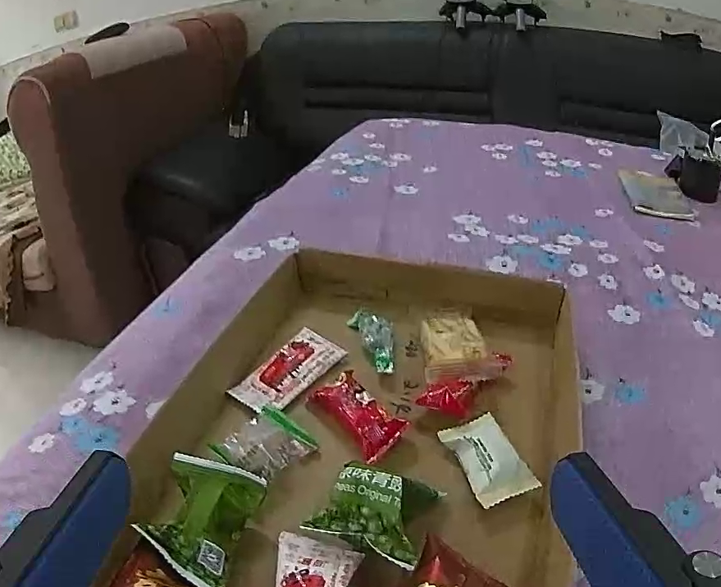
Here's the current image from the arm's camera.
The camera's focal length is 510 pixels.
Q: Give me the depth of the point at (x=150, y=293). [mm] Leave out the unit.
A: 1508
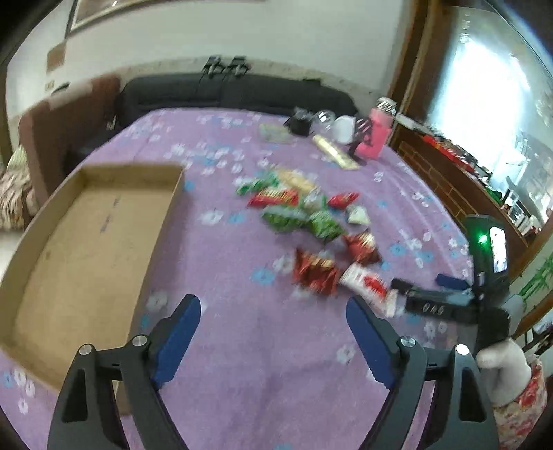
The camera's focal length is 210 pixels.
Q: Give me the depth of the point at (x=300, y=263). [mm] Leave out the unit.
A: 206
